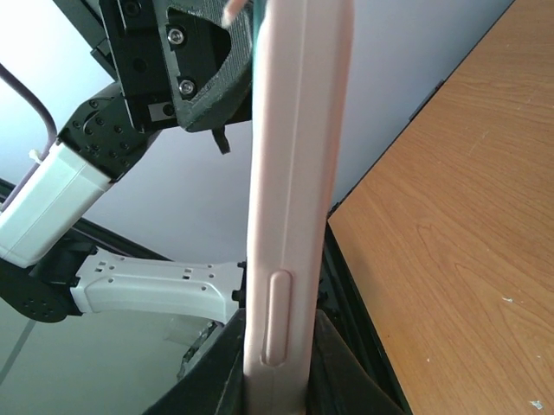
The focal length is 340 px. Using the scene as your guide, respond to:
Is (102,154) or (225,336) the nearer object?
(225,336)

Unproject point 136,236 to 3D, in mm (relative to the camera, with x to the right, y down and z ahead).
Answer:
(-304, 66, 731)

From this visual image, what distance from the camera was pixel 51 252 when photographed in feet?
1.30

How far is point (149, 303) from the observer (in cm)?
39.4

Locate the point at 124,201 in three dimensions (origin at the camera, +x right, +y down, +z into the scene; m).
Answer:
(-0.313, -0.008, 0.692)

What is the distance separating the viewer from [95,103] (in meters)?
0.25

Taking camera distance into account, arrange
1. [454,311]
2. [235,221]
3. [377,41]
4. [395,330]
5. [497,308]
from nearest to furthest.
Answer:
[497,308]
[454,311]
[395,330]
[377,41]
[235,221]

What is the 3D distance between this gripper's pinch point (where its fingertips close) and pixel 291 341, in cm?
4.0

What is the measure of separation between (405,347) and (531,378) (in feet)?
0.40

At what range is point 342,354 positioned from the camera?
0.07 metres

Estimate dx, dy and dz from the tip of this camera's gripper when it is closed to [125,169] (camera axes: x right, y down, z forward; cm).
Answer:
(-12.8, -6.4, 18.8)

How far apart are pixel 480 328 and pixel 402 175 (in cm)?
26.5

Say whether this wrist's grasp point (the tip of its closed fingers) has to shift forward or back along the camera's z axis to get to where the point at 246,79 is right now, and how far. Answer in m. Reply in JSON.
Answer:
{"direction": "forward", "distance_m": 0.024}

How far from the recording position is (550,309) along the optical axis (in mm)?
262

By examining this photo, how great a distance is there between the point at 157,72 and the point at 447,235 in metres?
0.35

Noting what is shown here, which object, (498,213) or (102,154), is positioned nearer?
(102,154)

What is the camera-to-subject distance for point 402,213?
0.47 metres

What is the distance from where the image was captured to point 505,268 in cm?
30.8

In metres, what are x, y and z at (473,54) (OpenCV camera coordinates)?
(0.303, -0.234, 0.515)

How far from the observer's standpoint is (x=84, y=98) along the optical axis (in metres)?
0.58

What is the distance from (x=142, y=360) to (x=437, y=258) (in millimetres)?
877

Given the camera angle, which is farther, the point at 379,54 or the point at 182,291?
the point at 379,54

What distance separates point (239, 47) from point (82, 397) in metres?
1.22

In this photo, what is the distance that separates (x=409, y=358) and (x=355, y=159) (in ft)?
1.35

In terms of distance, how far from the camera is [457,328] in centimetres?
31.8

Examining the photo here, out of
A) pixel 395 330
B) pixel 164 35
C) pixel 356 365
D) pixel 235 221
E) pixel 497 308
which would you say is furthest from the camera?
pixel 235 221

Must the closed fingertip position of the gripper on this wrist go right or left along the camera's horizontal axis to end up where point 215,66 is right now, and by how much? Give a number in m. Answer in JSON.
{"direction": "left", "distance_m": 0.029}
